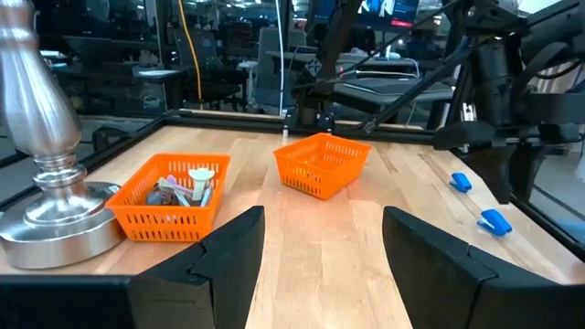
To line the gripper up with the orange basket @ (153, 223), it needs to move 170 mm to the left.
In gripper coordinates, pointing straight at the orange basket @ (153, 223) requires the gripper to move down.
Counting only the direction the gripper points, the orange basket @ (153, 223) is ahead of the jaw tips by 191 mm.
